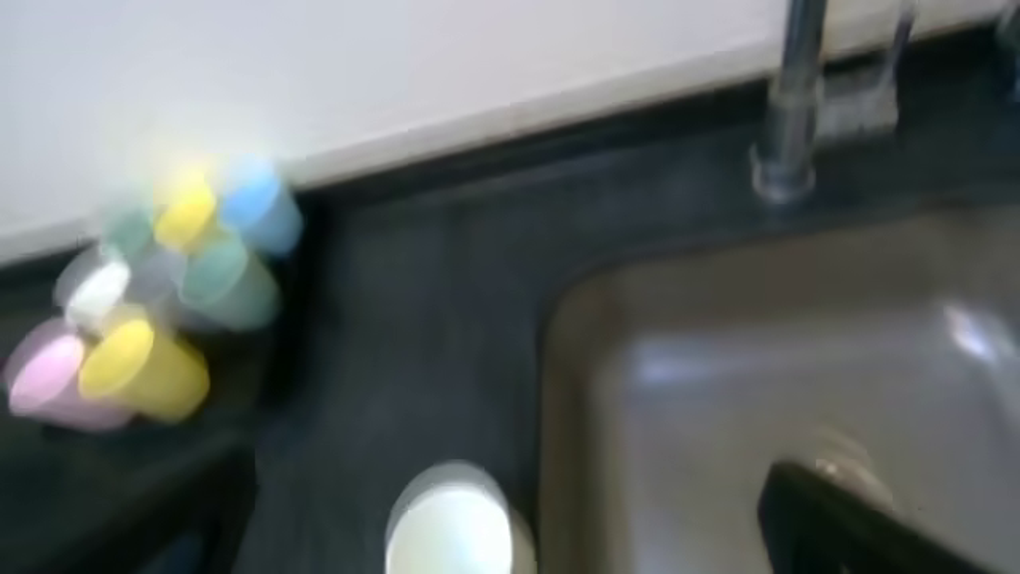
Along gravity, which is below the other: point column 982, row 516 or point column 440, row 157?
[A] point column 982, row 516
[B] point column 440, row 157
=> [A]
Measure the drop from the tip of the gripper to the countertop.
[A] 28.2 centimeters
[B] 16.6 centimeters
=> [A]
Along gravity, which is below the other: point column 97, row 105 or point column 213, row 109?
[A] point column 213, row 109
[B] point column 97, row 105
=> [A]
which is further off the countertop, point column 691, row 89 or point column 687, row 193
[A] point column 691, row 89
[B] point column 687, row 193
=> [A]
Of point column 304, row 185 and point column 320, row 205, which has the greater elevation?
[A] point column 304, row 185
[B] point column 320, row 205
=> [A]
